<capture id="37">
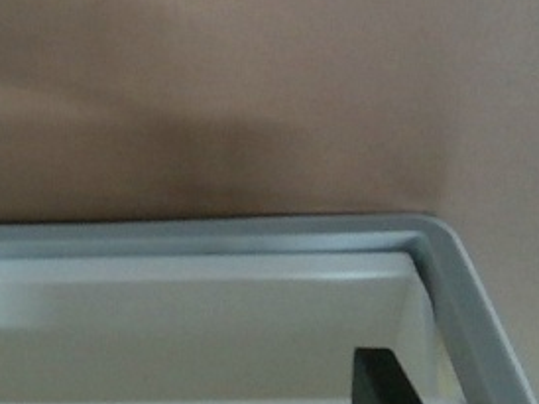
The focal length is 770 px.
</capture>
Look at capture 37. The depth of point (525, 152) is thirty centimetres.
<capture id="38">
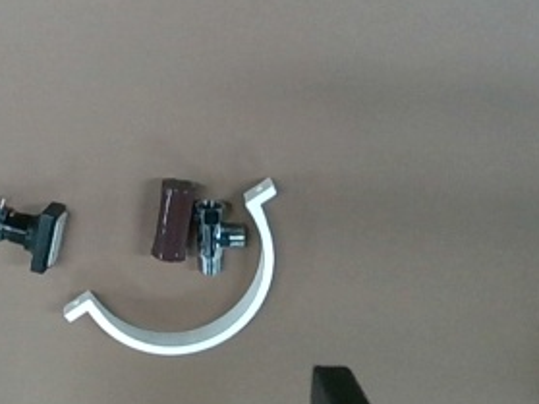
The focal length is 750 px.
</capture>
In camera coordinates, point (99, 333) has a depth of sixty-three centimetres.
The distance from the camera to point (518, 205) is sixty-six centimetres.
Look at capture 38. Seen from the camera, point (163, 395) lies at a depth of sixty-six centimetres.
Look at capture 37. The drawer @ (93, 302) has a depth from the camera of thirty centimetres.
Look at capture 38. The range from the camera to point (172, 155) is fifty-nine centimetres.
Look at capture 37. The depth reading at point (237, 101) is twenty-seven centimetres.
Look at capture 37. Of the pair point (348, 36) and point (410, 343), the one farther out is point (410, 343).
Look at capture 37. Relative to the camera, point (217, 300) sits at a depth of thirty centimetres.
